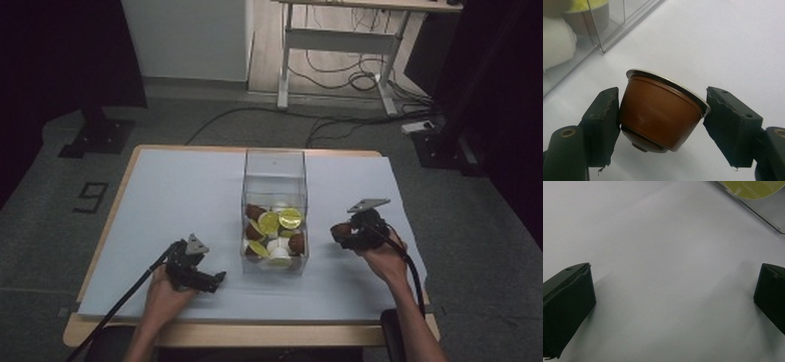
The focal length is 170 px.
closest between the spot at pixel (x=668, y=19) and the spot at pixel (x=658, y=147)	the spot at pixel (x=658, y=147)
the spot at pixel (x=678, y=133) camera distance	3.1 inches
the spot at pixel (x=547, y=25) camera distance	4.9 inches
the brown capsule at (x=660, y=112) distance from lens	3.0 inches
